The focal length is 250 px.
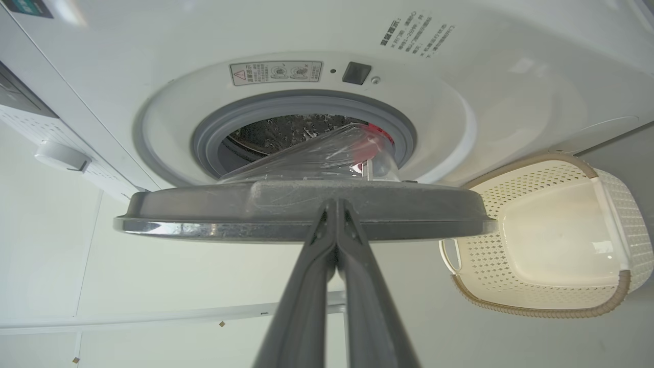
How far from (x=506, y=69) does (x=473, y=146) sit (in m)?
0.12

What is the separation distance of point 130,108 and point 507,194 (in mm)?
536

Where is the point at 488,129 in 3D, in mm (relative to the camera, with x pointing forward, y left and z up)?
(275, -181, 82)

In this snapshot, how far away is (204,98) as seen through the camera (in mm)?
255

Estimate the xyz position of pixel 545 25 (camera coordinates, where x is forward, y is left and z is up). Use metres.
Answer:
(0.163, -0.151, 0.122)

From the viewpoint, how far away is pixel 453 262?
1.681 ft

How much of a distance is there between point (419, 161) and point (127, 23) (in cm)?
35.8

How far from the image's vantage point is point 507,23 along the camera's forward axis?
0.16 metres

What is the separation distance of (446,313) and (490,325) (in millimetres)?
124

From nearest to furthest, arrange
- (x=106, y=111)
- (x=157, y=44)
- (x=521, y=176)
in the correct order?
(x=157, y=44)
(x=106, y=111)
(x=521, y=176)

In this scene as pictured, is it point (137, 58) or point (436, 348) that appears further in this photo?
point (436, 348)

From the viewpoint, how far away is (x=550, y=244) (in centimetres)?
41.8

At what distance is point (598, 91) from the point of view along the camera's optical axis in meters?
0.21

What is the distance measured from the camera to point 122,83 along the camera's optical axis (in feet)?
0.71

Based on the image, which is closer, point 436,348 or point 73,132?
point 73,132

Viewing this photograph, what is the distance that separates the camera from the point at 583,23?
0.16 m

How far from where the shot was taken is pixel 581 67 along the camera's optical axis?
191mm

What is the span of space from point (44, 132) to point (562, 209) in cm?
72.5

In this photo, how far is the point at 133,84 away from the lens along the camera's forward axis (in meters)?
0.22

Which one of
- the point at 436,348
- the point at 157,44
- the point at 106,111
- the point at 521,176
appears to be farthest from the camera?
the point at 436,348

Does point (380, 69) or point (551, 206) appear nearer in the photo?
point (380, 69)

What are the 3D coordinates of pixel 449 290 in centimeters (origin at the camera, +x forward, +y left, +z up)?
(62.4, -31.1, -21.9)

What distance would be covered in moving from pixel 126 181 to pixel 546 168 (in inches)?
25.23
